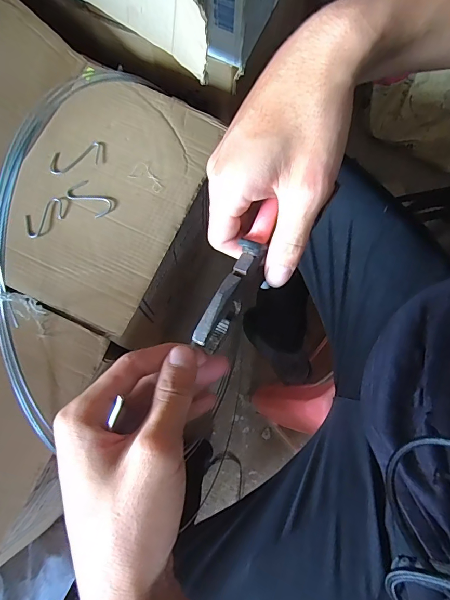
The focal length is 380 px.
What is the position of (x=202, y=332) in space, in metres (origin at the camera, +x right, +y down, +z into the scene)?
(-0.014, 0.020, 0.230)

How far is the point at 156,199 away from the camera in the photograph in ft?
1.797

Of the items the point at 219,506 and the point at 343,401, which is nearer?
the point at 343,401

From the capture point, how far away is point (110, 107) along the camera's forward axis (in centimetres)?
58.6

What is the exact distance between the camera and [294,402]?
605 millimetres

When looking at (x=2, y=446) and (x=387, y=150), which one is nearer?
(x=2, y=446)

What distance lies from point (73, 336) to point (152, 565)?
14.67 inches

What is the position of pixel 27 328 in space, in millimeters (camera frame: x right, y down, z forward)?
(-258, 38, 494)

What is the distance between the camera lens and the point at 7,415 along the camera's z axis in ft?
1.604

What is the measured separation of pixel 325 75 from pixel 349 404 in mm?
348

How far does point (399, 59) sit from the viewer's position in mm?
221

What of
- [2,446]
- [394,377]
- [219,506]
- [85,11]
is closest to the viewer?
[394,377]

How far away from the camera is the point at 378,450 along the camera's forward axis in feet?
1.212

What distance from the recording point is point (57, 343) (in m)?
0.497

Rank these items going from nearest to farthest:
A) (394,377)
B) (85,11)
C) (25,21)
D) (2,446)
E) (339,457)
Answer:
(394,377) < (339,457) < (2,446) < (25,21) < (85,11)

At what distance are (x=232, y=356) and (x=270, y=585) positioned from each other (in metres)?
0.603

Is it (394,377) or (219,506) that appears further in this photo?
(219,506)

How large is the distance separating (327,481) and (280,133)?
0.354 metres

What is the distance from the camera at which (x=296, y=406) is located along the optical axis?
0.598m

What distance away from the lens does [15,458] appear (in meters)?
0.473

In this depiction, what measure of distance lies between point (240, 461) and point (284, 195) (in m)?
0.836

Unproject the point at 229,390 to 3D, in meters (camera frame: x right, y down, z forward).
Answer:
(0.011, 0.225, 0.947)

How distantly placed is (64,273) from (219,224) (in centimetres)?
35.4
